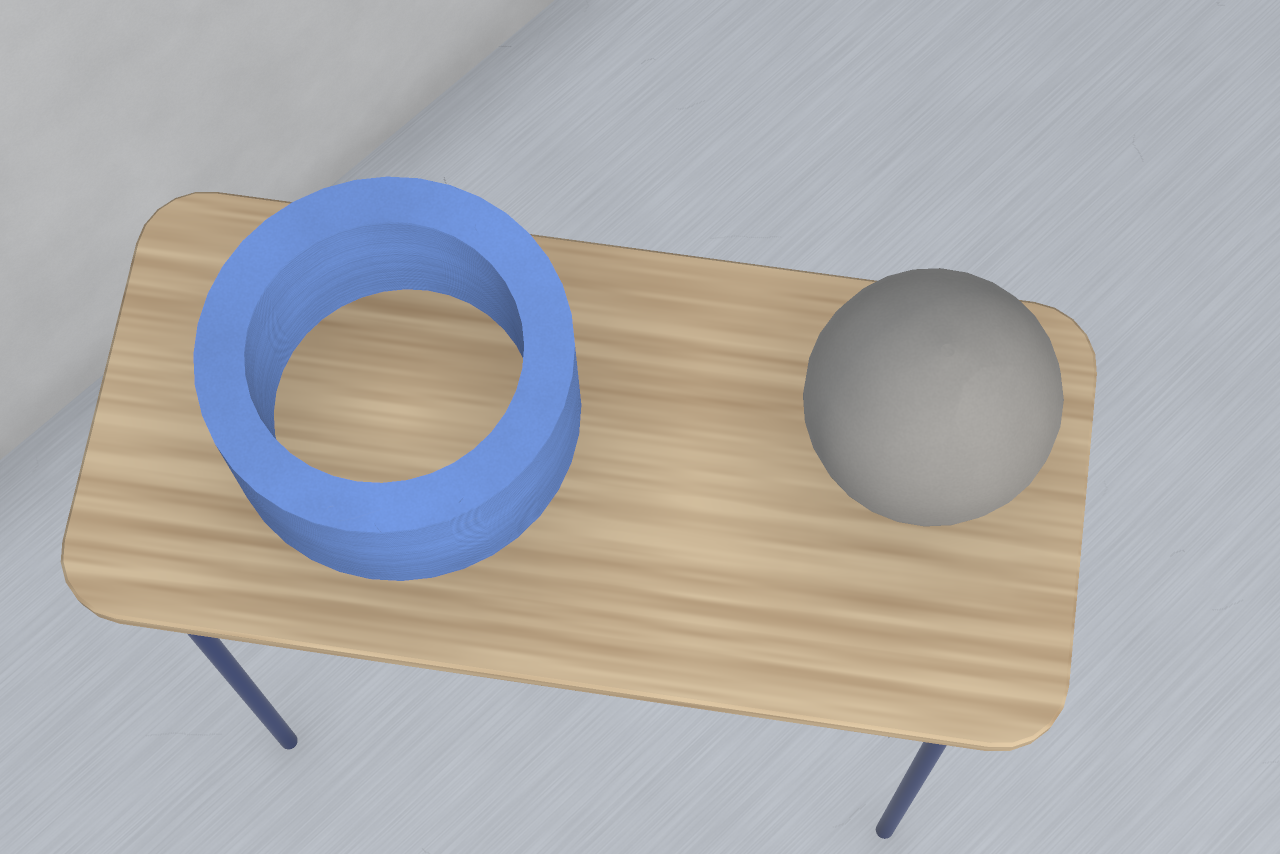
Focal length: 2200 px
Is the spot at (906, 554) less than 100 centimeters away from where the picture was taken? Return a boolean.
true
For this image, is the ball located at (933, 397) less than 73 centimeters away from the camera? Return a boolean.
true
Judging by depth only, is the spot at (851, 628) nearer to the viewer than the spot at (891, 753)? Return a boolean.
true
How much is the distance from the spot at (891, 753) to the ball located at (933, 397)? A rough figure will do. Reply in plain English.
The estimated distance from the ball located at (933, 397) to the spot at (891, 753) is 31 centimeters.
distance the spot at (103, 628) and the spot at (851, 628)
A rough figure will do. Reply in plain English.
From the spot at (103, 628) to the spot at (851, 628) it is 37 centimeters.
